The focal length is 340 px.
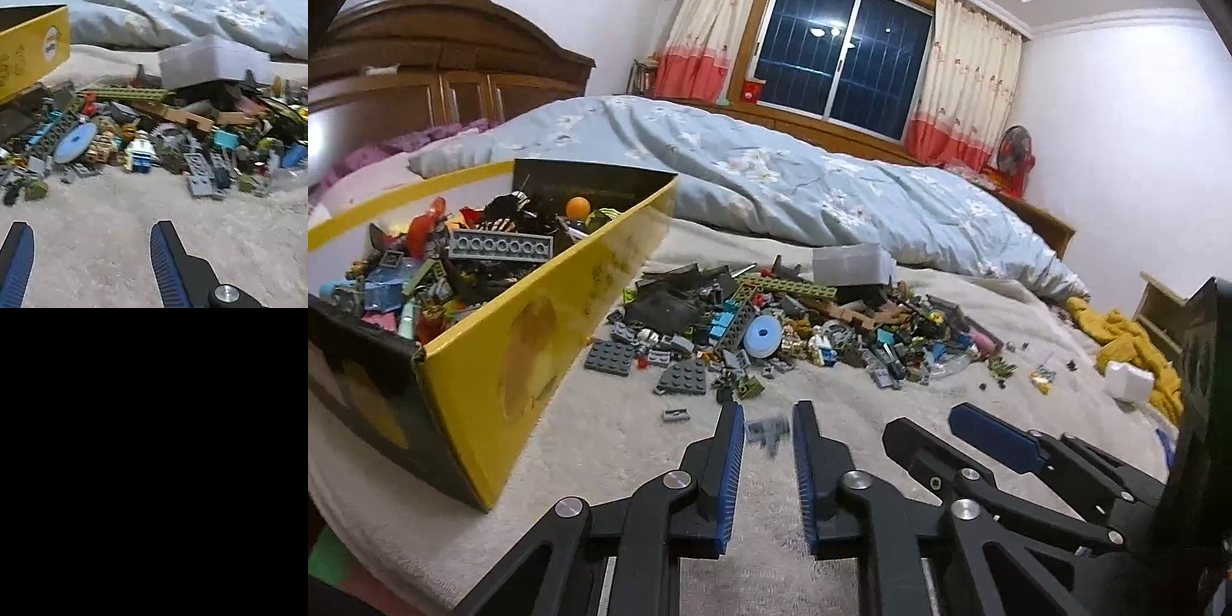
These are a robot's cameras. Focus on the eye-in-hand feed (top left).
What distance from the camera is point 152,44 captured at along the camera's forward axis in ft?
1.87

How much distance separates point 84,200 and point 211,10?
48.1cm

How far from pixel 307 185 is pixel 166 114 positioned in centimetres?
13.9

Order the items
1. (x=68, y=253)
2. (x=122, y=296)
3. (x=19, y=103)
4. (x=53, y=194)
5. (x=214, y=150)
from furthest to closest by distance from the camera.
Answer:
(x=19, y=103), (x=214, y=150), (x=53, y=194), (x=68, y=253), (x=122, y=296)

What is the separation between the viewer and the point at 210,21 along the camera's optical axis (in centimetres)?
55.3

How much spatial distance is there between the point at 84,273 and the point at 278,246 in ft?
0.40

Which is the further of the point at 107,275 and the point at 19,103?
the point at 19,103

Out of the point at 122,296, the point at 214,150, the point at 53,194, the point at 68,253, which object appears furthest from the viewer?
the point at 214,150

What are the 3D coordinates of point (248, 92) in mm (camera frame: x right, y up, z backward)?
(96, 61, -325)

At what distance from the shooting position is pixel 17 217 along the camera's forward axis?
0.689 feet

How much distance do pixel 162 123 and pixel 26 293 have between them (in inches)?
7.47

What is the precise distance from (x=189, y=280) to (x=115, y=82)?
36.0 centimetres

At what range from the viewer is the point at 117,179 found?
0.25 m

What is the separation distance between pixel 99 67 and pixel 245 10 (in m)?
0.31

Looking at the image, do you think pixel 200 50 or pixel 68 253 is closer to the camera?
pixel 68 253

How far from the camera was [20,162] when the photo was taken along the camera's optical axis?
0.25 metres

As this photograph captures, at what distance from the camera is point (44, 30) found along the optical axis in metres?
0.43

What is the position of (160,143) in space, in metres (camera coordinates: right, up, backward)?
(0.005, 0.008, -0.283)

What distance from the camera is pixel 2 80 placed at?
1.174ft

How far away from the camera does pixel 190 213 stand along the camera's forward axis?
0.22 m

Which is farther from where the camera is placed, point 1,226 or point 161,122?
point 161,122

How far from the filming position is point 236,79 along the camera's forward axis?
304 millimetres

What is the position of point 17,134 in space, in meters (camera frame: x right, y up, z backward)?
(-0.121, 0.017, -0.280)
